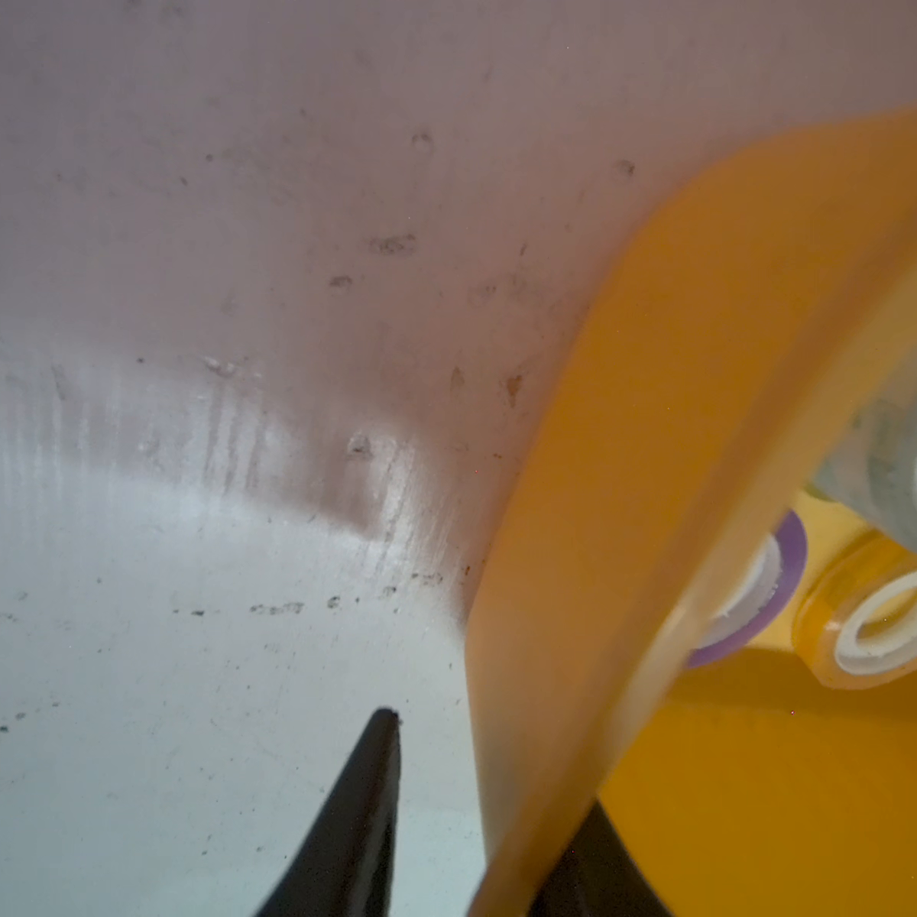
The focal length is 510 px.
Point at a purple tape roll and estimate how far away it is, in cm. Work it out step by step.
Position in the image: (776, 571)
Opposite edges: (717, 659), (804, 532)
Size in pixels = sqrt((804 - 717)^2 + (659 - 532)^2) = 154 px
Physical size ≈ 4.0 cm
Distance = focal length * physical size / size in pixels = 510 * 4.0 / 154 = 13.2 cm
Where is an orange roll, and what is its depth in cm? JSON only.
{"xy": [858, 651], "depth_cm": 15.7}
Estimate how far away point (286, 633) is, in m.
0.13
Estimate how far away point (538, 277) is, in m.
0.10
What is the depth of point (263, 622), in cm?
12.3
